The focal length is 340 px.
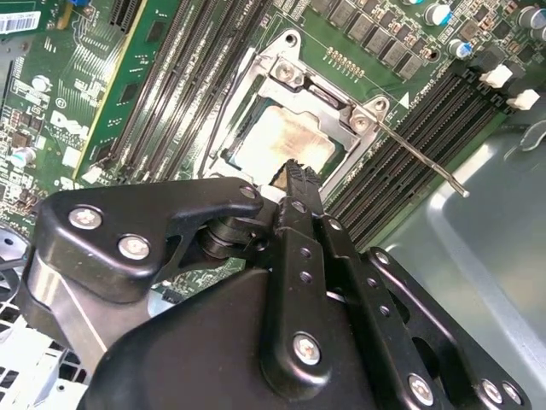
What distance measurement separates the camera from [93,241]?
0.065 m

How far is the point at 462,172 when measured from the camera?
0.632ft

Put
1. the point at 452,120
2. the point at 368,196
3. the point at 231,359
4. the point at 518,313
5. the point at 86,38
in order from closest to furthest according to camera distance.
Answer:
the point at 231,359 → the point at 518,313 → the point at 86,38 → the point at 452,120 → the point at 368,196

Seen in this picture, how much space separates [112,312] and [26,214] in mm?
187

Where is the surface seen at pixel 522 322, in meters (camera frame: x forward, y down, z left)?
(0.131, 0.047, -0.099)

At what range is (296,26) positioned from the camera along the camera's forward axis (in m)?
0.153

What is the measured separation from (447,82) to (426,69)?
0.012 m

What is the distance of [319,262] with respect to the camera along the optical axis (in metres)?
0.092

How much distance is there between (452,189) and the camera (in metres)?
0.196

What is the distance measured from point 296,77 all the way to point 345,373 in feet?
0.435

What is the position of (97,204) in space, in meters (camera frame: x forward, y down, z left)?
(0.074, 0.000, 0.038)

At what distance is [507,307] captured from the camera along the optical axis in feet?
0.456

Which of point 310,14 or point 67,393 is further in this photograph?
point 67,393

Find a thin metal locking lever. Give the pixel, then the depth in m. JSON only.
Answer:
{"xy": [416, 154], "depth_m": 0.184}

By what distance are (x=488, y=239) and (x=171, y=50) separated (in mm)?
175

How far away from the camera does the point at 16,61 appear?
160 millimetres

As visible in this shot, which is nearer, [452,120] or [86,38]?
[86,38]

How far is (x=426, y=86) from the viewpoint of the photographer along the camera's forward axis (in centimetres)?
16.9
